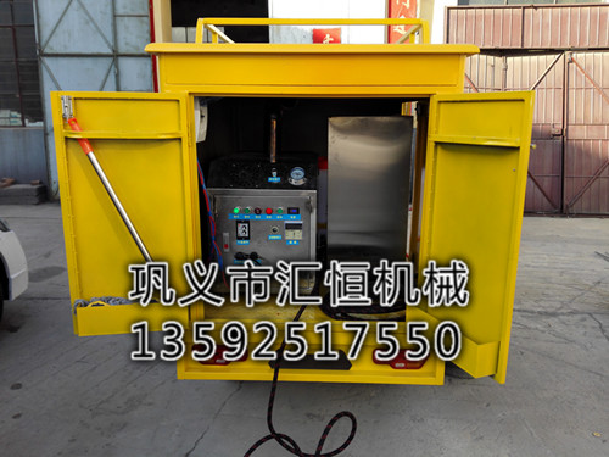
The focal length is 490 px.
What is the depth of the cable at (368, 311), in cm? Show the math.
Edge pixels: (320, 306), (405, 315)
Actual span: about 35.8 cm
Span in pixels = sqrt((405 - 320)^2 + (315 - 306)^2) = 85 px
Depth = focal length * actual span / span in pixels = 490 * 35.8 / 85 = 206.4 cm
